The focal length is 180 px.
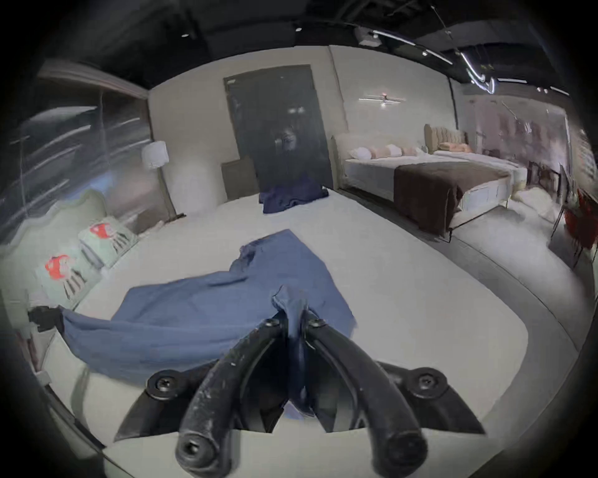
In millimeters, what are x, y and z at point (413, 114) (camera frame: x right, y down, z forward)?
(2423, -2644, 2591)

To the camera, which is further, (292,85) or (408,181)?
(292,85)

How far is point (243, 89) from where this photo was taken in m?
2.047

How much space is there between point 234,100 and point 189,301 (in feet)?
9.898

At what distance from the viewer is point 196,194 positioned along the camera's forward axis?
2.560m

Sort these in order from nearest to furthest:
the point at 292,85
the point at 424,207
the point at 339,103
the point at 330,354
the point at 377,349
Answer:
1. the point at 330,354
2. the point at 377,349
3. the point at 424,207
4. the point at 292,85
5. the point at 339,103

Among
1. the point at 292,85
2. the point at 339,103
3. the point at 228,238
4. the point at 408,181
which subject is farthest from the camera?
the point at 339,103

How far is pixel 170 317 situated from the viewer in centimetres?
29.7

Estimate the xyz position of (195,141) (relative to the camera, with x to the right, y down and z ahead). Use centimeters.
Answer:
(-163.9, -155.5, 223.4)

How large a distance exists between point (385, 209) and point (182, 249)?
6.442 feet

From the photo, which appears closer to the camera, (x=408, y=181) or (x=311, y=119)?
(x=408, y=181)

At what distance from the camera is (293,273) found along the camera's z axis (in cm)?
37.2

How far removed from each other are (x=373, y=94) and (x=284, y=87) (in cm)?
164.2

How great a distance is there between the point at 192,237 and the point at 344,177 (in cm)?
262.1

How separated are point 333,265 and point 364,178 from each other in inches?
83.00

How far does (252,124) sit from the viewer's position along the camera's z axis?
7.721ft

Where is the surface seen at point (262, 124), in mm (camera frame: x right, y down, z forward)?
(-580, -1823, 2382)

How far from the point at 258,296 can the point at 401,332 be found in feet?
0.855

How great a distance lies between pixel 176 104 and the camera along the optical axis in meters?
1.866

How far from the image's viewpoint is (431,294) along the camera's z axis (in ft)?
0.819

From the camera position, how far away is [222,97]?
2.038m

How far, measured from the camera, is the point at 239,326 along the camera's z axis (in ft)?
0.874

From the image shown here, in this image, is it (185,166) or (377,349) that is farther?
(185,166)
